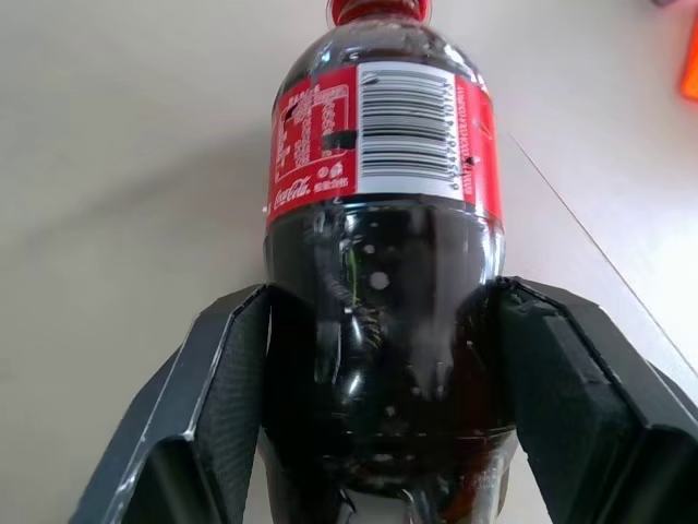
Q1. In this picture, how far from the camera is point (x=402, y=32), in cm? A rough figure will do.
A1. 9 cm

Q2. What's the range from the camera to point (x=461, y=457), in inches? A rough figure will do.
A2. 3 in

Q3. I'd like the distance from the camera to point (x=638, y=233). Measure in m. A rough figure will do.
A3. 0.17 m

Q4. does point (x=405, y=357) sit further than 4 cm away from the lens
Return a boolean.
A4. True

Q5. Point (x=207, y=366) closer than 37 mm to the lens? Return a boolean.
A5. False

